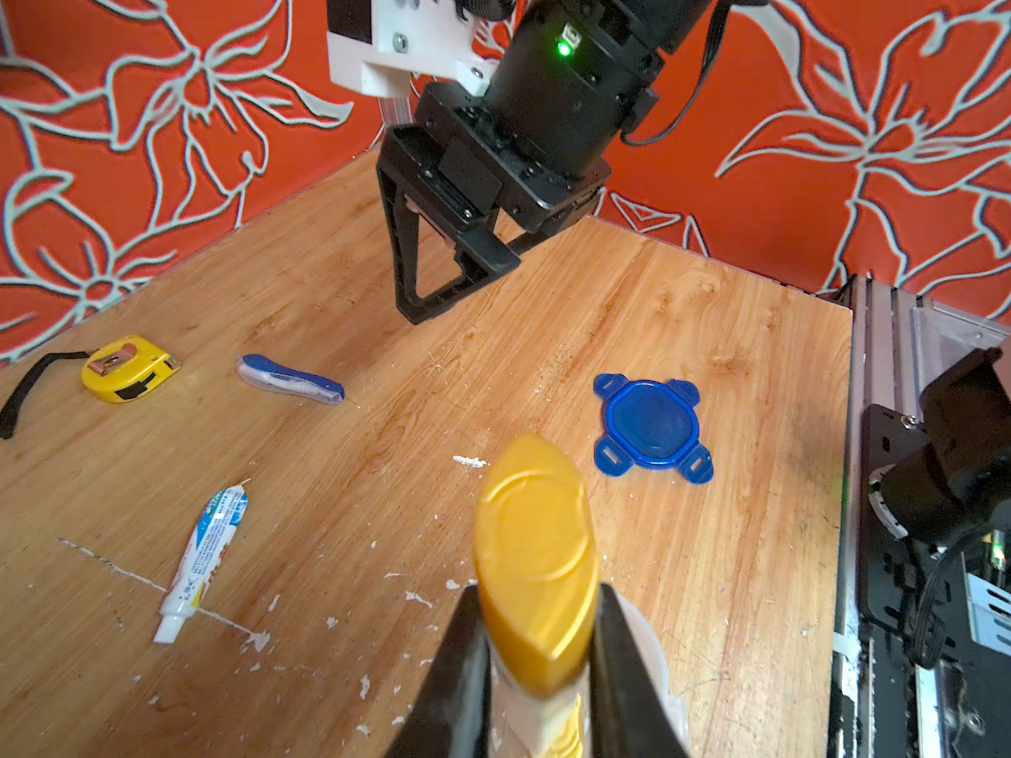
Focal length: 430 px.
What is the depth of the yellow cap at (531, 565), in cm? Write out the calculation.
Physical size ≈ 2.3 cm
Edges: (478, 574), (596, 556)
Apparent size = √((596 − 478)² + (574 − 556)²) = 119 px
Distance = focal length × physical size ÷ apparent size = 430 × 2.3 ÷ 119 = 8.3 cm
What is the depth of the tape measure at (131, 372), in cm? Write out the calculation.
Physical size ≈ 5.6 cm
Edges: (114, 341), (143, 394)
Apparent size = √((143 − 114)² + (394 − 341)²) = 60 px
Distance = focal length × physical size ÷ apparent size = 430 × 5.6 ÷ 60 = 40.1 cm
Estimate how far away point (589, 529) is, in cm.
8.7
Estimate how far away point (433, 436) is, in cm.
37.3
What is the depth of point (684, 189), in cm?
59.5
